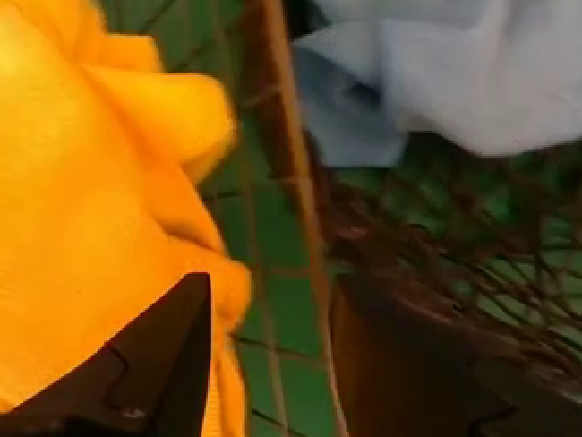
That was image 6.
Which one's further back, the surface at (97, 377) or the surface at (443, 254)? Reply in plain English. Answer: the surface at (443, 254)
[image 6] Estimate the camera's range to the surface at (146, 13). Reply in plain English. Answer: It's 28.4 centimetres away.
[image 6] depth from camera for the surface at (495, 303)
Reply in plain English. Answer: It's about 31.8 centimetres away.
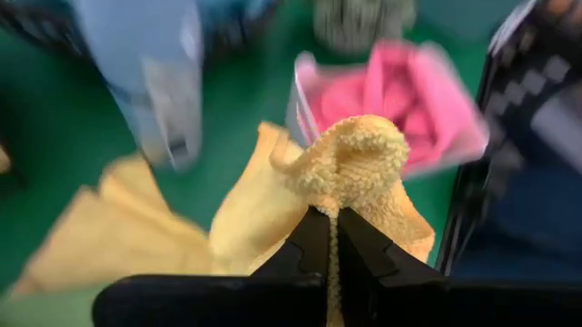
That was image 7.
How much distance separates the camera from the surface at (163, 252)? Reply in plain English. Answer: It's roughly 25.7 centimetres from the lens.
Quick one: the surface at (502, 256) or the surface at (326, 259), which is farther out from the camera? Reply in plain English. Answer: Looks like the surface at (502, 256).
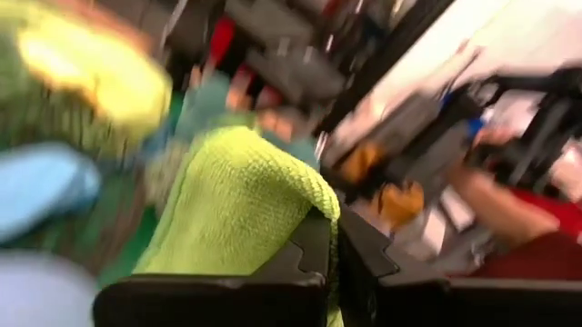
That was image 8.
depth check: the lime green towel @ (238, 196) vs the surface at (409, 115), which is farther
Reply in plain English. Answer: Looks like the surface at (409, 115).
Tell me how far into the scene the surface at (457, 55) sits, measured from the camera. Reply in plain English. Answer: Roughly 270.5 centimetres.
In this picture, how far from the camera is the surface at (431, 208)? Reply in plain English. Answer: Maybe 135.6 centimetres.
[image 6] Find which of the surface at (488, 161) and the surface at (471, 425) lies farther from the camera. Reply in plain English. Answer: The surface at (488, 161) is more distant.
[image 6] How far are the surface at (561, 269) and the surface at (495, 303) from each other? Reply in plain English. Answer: It comes to 4.8 centimetres.
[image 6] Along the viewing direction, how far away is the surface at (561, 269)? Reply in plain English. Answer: 33.8 centimetres or so.
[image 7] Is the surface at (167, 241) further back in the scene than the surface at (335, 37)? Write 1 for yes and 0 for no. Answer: 0
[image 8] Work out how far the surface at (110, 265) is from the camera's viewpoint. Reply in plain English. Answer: Around 34.0 centimetres.
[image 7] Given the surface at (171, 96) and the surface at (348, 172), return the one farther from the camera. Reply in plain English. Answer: The more distant is the surface at (171, 96).
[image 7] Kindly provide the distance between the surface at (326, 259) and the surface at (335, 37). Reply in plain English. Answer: They're about 35.6 centimetres apart.
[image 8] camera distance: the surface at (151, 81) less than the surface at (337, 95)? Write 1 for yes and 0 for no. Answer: 1
